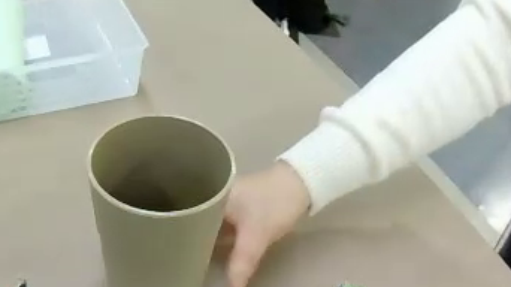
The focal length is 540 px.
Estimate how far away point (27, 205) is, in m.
0.49
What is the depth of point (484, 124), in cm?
205.9
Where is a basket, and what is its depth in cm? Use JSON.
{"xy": [84, 5], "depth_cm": 80.0}
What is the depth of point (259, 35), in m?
0.75
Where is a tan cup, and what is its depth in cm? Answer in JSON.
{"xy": [162, 169], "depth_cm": 36.6}
